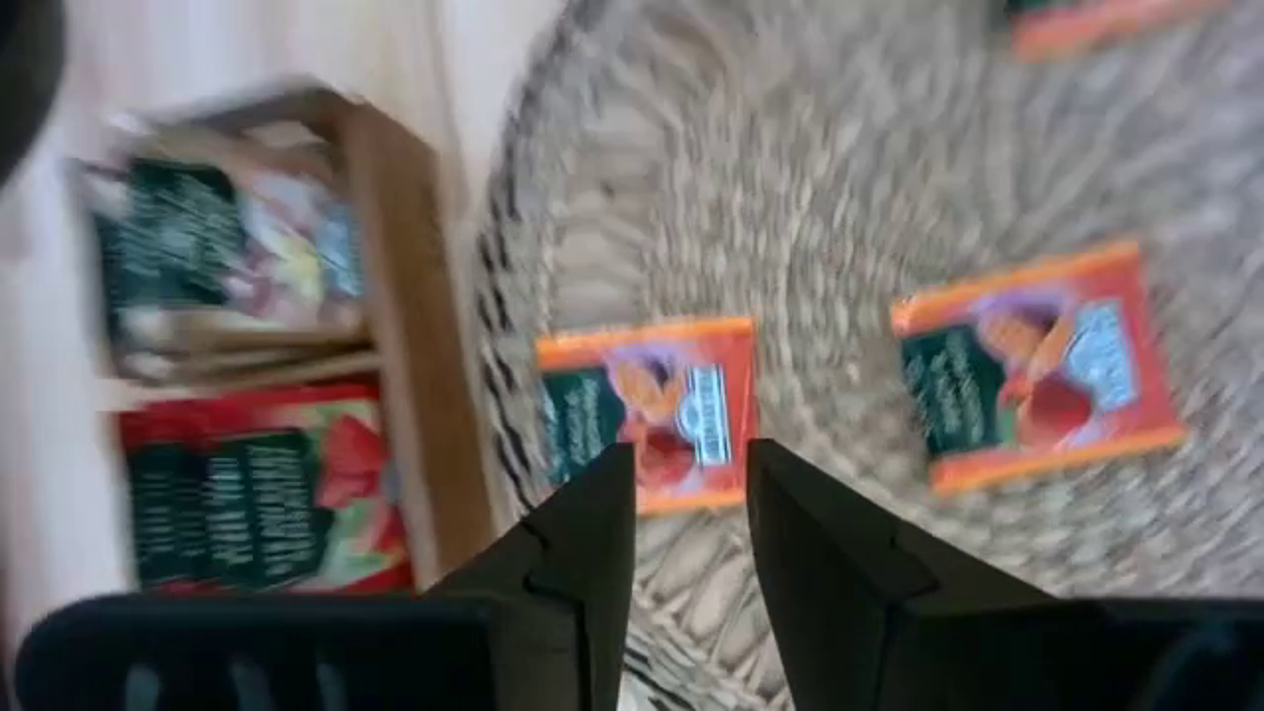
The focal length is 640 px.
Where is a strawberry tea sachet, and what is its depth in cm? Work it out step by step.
Location: (1033, 364)
Edge pixels: (916, 400), (1154, 342)
Span in the image = sqrt((1154 - 916)^2 + (400 - 342)^2) = 245 px
Actual span ≈ 7.3 cm
Distance from the camera = focal length * actual span / span in the image = 640 * 7.3 / 245 = 19.1 cm
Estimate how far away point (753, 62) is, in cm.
22.1
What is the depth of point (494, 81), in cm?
23.9
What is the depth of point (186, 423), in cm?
19.1
